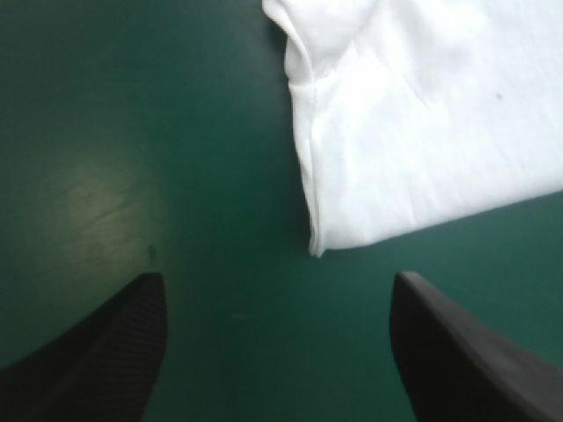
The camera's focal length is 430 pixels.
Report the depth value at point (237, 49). 18.3 cm
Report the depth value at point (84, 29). 18.6 cm
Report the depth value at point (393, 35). 17.3 cm
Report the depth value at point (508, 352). 7.8 cm
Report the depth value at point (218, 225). 19.5 cm
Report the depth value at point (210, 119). 18.9 cm
